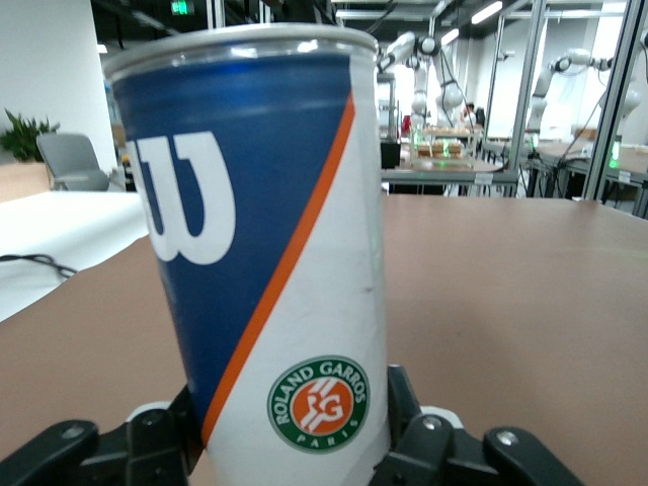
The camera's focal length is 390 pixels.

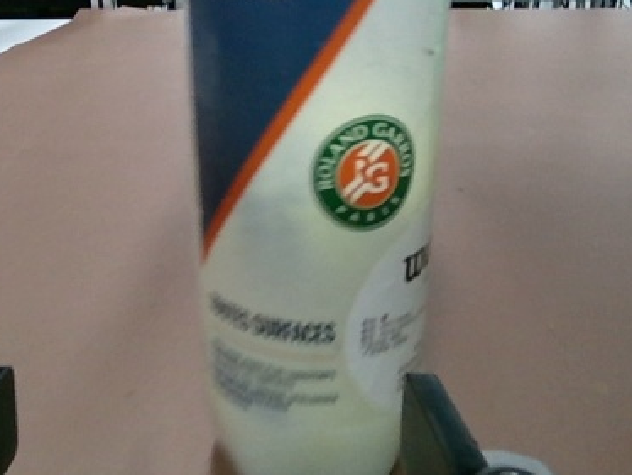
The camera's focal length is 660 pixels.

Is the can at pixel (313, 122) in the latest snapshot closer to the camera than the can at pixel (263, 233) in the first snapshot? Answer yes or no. No.
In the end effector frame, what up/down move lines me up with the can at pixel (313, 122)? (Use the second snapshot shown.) Up by 7.2 centimeters.
